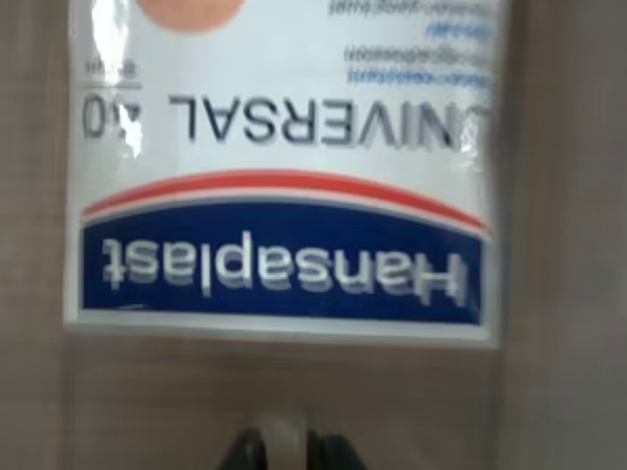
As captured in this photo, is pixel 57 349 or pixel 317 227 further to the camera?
pixel 57 349

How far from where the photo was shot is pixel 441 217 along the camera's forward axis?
4.63 inches

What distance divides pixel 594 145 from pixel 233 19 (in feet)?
0.315

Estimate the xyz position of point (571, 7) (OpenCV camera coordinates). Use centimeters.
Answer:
(6.2, -5.5, 16.1)

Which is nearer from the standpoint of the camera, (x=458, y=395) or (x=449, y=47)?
(x=449, y=47)

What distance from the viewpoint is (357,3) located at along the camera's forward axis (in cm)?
11.4

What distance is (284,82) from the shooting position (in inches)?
4.53

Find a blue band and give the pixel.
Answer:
(292,68)

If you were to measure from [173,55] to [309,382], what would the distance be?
0.087 m

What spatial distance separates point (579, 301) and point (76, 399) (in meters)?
0.125

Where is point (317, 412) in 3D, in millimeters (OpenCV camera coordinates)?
(1, 43, 167)

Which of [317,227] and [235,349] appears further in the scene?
[235,349]

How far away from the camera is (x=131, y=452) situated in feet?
0.549

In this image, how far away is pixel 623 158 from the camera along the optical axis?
164 mm

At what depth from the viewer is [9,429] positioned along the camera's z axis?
0.548 ft

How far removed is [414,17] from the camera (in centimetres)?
11.4

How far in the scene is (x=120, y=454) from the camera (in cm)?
16.7

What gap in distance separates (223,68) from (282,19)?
13 mm
